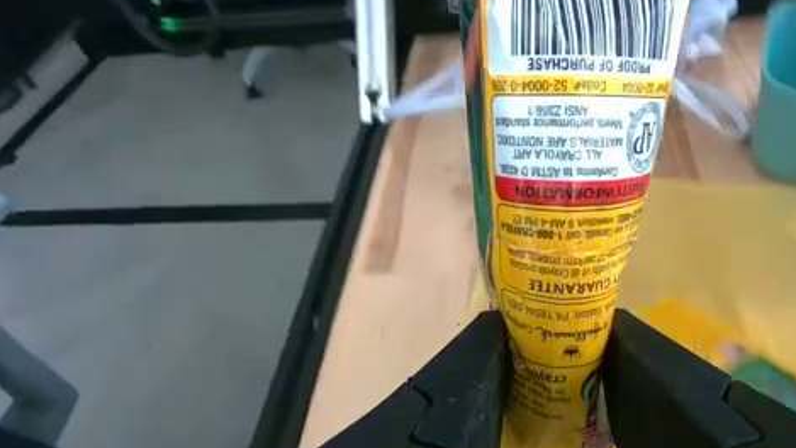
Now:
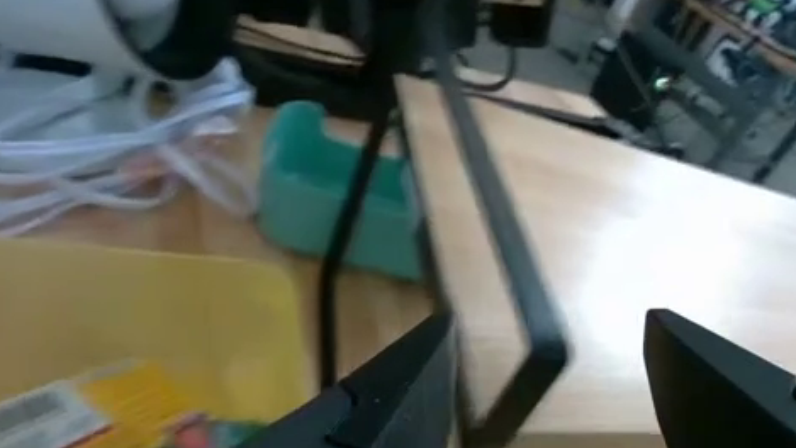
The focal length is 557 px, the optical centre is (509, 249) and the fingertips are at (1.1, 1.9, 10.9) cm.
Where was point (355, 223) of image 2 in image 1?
out of view
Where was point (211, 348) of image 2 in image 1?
[730, 291]
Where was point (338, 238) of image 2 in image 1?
out of view
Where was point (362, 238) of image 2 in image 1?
out of view
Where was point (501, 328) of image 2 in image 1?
out of view
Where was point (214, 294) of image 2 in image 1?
[738, 229]
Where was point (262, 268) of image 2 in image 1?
out of view
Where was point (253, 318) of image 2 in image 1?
[784, 259]
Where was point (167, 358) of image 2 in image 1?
[686, 298]
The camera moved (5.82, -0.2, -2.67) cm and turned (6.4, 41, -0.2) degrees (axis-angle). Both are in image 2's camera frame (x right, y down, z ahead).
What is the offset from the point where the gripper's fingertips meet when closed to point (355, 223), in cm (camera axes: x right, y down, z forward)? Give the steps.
Same point in image 1: out of view, so can't triangulate
Depth: about 33.2 cm
Right of the camera = (x - centre x) * depth / focal length = (355 - 509) * 33.2 / 557 = -9.2 cm
Down from the camera = (y - centre y) * depth / focal length = (223 - 249) * 33.2 / 557 = -1.5 cm
Offset = (right, down, depth) - fingertips = (-9.2, -1.5, 33.2) - (1.1, 1.9, 10.9) = (-10.3, -3.4, 22.3) cm
If I closed now, would that point be between the fingertips? no
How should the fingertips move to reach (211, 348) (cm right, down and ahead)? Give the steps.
Same point in image 1: (730, 291)
Lens distortion: small
Without the rotation = (730, 291) rotated by (-6.4, -41, 0.2) degrees = (313, 356)
Parallax in x = 313 - 211 = 102 px
Pixels from centre = 313 - 509 = -196 px
Depth = (focal length * move right - pixels from centre * move ahead) / parallax = (557 * 5.82 - (-196) * (-2.67)) / 102 = (3241.74 - 523.32) / 102 = 2718.42 / 102 = 26.7 cm
Right of the camera = (x - centre x) * depth / focal length = (211 - 509) * 26.7 / 557 = -14.3 cm
Down from the camera = (y - centre y) * depth / focal length = (348 - 249) * 26.7 / 557 = 4.7 cm
Offset = (right, down, depth) - fingertips = (-14.3, 4.7, 26.7) - (1.1, 1.9, 10.9) = (-15.4, 2.8, 15.8) cm
If I closed now, would that point be between the fingertips? no
